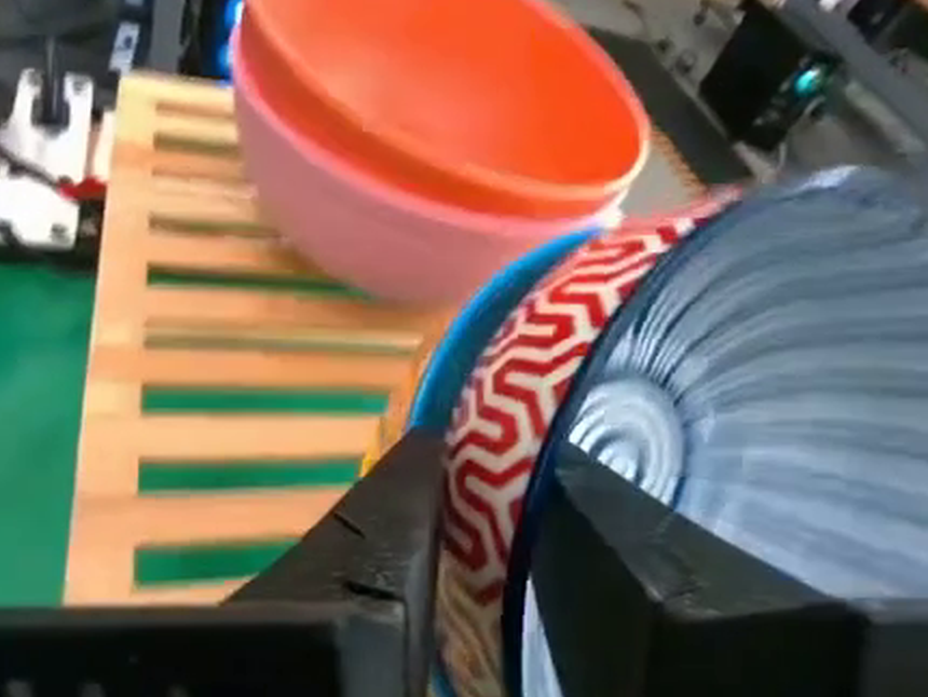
At which pixel can you see a red zigzag bowl, and how far away, in mm? Answer: (551, 370), 93 millimeters
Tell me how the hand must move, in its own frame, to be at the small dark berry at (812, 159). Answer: I can't answer that: there isn't a small dark berry in the photo.
